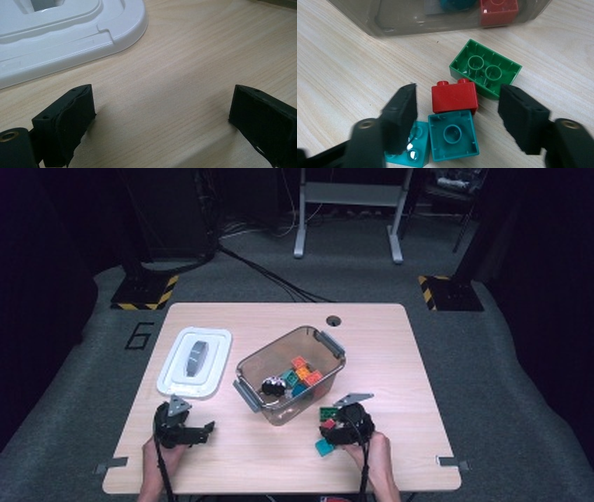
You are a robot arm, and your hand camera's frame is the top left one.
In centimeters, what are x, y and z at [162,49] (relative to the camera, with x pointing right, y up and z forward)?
(1.2, 2.8, 12.5)

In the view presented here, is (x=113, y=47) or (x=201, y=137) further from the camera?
(x=113, y=47)

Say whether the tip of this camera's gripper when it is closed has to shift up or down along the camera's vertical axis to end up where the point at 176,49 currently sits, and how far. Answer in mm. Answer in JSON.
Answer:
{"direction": "up", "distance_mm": 35}

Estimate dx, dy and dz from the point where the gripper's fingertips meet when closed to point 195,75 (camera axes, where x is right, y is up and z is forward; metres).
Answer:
(0.025, 0.013, 0.001)

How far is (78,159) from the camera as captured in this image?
0.288 ft

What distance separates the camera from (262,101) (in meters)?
0.068

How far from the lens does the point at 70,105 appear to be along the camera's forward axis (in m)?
0.068

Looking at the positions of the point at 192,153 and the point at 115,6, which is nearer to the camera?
the point at 192,153

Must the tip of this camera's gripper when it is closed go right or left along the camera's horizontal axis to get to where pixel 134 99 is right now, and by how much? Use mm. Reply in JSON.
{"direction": "left", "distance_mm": 20}

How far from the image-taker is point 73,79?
112mm

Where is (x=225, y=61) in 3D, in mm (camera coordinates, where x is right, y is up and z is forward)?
(61, 18, 119)

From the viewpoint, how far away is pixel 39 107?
103mm

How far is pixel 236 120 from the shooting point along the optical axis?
8.1 cm

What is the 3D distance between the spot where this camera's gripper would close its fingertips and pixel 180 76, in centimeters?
1.8

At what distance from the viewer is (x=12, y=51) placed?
11.7cm

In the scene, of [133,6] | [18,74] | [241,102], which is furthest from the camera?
[133,6]

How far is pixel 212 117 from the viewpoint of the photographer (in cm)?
9.9

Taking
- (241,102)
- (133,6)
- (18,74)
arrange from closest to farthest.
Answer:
(241,102), (18,74), (133,6)

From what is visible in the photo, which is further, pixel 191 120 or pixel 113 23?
pixel 113 23

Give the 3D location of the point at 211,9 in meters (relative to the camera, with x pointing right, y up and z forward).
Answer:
(0.062, 0.072, 0.146)

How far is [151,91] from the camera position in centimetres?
10.8

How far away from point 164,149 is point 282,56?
12.0 cm

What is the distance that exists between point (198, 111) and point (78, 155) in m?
0.079

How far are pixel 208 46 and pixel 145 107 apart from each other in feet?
0.242

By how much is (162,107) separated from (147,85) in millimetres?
20

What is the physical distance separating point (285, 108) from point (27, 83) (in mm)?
154

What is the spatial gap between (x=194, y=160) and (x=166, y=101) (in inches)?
1.54
